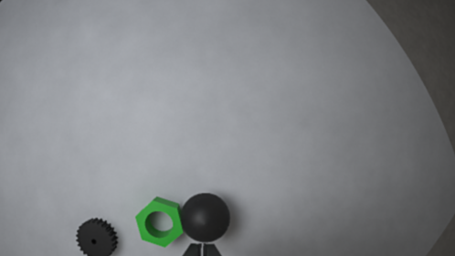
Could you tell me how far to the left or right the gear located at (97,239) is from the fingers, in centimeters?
Maybe 10.1 cm to the left.
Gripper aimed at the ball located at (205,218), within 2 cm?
Yes.
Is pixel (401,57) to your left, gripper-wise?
No.
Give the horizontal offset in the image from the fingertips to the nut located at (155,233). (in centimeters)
Around 4.3 cm to the left.
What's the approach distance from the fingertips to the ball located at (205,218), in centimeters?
Estimated 3.1 cm.
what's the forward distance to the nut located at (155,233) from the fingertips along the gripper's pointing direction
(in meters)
Around 0.061 m forward.
